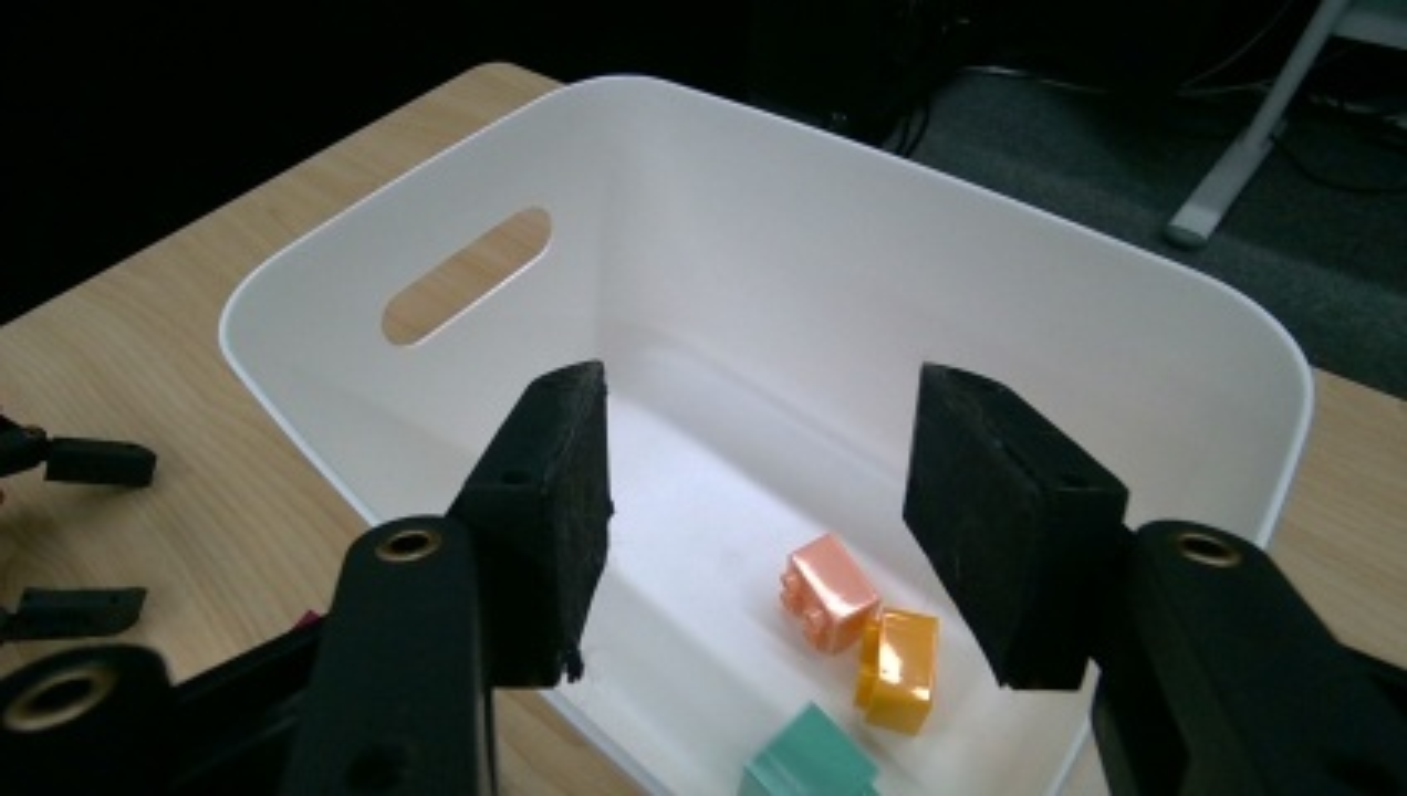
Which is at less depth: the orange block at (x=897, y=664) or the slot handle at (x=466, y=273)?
orange block
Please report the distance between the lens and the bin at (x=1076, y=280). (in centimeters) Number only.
20.9
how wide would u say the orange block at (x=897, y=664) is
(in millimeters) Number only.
23
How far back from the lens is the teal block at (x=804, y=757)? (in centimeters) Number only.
22.4
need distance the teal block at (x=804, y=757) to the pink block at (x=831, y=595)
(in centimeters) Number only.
5.5
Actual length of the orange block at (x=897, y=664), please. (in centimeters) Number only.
4.2
